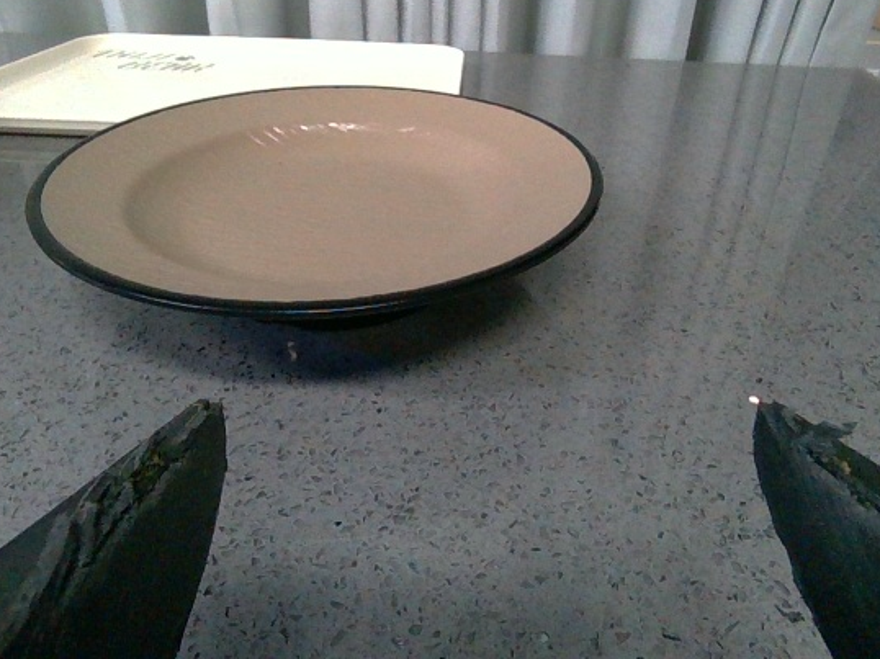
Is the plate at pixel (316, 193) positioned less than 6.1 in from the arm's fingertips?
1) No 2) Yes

1)

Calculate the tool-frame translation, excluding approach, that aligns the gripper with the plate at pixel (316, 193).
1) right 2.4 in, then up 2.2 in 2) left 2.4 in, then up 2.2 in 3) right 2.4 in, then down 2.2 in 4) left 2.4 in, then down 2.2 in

4)

